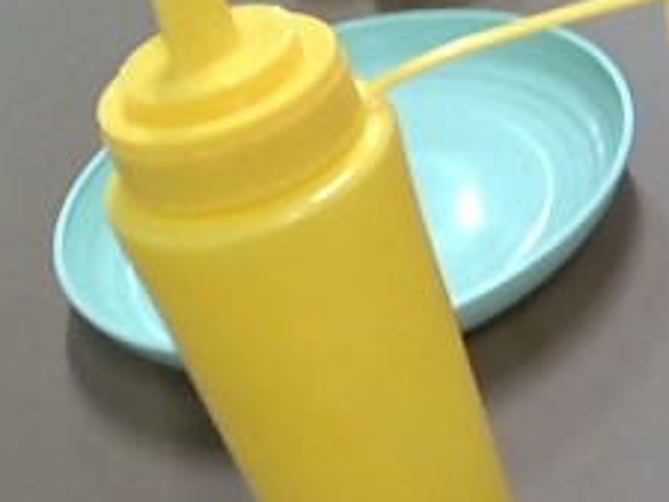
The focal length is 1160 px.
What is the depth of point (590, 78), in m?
0.41
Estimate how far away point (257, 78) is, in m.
0.16
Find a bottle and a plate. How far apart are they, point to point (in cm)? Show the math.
Bottle: at (263, 206), depth: about 16.2 cm
Plate: at (515, 132), depth: about 41.1 cm
Difference across the image: about 6.7 cm
Depth difference = 41.1 - 16.2 = 24.9 cm
Straight-line distance = sqrt(difference across the image^2 + depth difference^2) = sqrt(6.7^2 + 24.9^2) = 25.8 cm
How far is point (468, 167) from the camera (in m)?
0.40
